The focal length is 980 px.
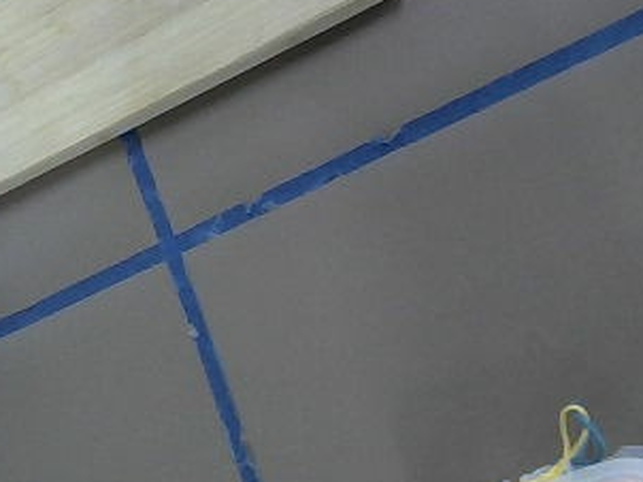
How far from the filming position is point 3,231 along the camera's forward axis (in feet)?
1.796

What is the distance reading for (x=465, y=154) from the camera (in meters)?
0.448

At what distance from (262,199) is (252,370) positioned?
0.084 meters

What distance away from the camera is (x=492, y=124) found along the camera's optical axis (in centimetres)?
44.3

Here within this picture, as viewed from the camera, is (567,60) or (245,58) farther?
(245,58)

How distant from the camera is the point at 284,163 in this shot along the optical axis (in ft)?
1.581

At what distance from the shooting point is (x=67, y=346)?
1.746 ft

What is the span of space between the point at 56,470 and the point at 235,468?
0.106 metres

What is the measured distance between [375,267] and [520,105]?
10.1 centimetres

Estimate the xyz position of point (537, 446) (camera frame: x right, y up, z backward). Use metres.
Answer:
(0.096, -0.091, -0.439)

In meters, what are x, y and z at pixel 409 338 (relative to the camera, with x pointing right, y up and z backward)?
(0.041, -0.045, -0.460)

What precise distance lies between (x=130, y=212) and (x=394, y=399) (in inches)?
6.64

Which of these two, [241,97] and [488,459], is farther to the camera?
[241,97]

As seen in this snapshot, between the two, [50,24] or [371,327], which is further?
[50,24]

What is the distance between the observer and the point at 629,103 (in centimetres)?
41.9

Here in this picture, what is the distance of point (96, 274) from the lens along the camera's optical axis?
52.4 centimetres

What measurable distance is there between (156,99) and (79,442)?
18.6 centimetres

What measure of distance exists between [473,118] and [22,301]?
0.266 meters

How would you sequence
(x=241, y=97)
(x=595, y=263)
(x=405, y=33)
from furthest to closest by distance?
(x=241, y=97) → (x=405, y=33) → (x=595, y=263)

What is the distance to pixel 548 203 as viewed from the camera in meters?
0.434

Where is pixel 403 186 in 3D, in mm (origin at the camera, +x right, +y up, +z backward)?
(38, 26, -460)

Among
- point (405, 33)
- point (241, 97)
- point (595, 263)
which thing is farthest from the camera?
point (241, 97)

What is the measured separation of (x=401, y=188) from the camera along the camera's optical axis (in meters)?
0.460
